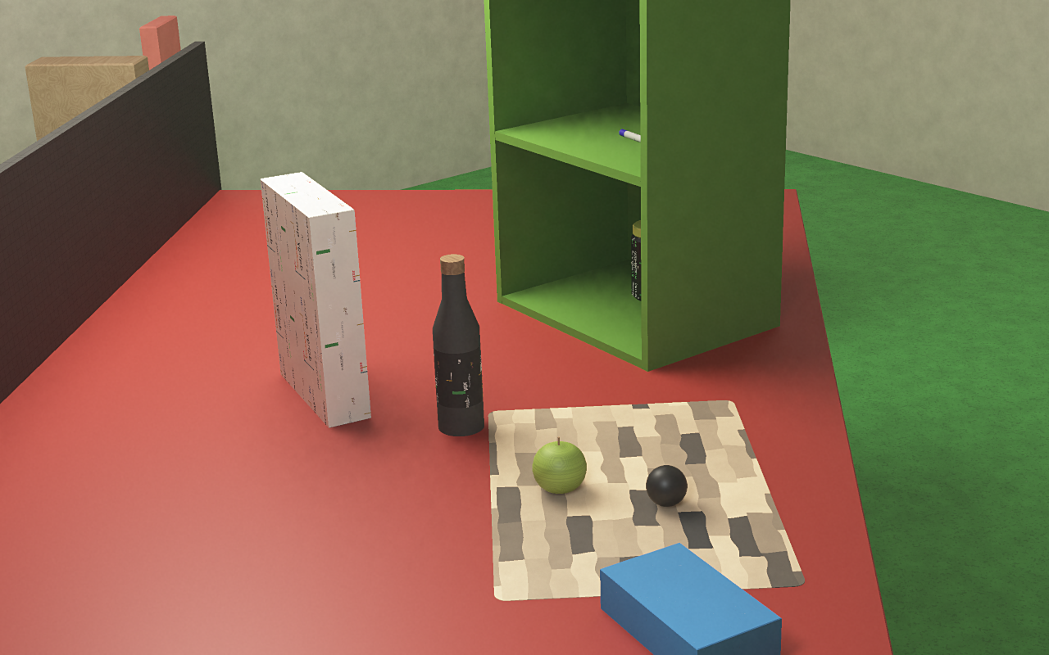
Operator: What depth does the camera see the bottle located at (457, 355) at (feet)? Roughly is fine.
Robot: About 6 feet
Operator: Need depth of the box located at (317, 296) from the camera. (Unit: feet) Roughly is fine.
Robot: About 6 feet
Operator: I'm trying to figure out if the ball located at (666, 485) or point (693, 69) is closer to the camera. Which?
Robot: The ball located at (666, 485)
Operator: Which is the more faraway one, point (368, 326) or point (468, 483)?
Robot: Point (368, 326)
